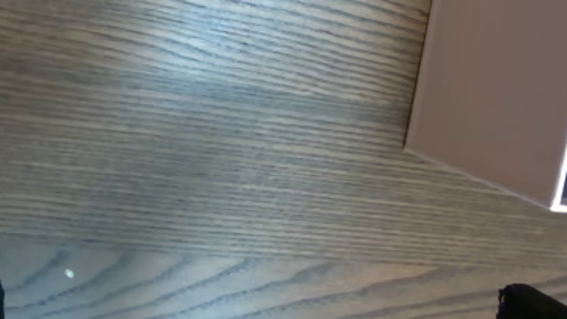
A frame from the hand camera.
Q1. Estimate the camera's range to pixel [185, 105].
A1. Estimated at 24 centimeters.

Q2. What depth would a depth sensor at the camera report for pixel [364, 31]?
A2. It's roughly 26 centimeters from the lens.

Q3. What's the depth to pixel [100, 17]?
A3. Pixel [100, 17] sits about 22 centimeters away.

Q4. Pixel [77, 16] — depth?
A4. About 22 centimeters.

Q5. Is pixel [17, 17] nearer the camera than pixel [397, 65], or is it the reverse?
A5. pixel [17, 17]

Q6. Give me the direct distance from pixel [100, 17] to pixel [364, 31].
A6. About 13 centimeters, straight-line.

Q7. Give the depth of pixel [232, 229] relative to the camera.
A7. Looks like 26 centimeters.

